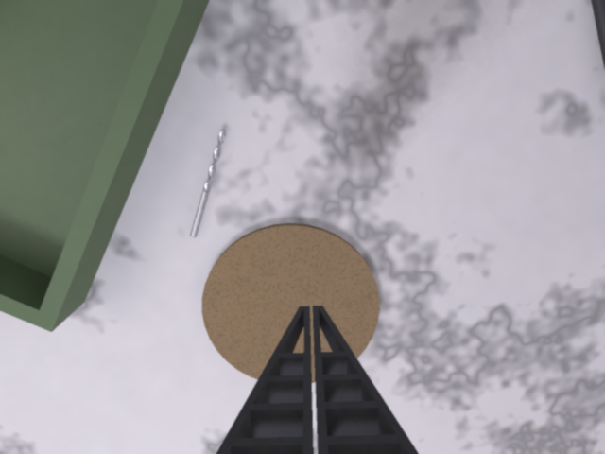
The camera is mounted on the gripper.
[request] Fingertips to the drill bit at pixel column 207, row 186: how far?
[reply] 7.7 cm.
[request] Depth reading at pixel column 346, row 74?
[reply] Approximately 16.8 cm.
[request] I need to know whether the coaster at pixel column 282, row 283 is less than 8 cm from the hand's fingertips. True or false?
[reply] True
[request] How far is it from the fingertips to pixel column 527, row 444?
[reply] Roughly 18.0 cm.
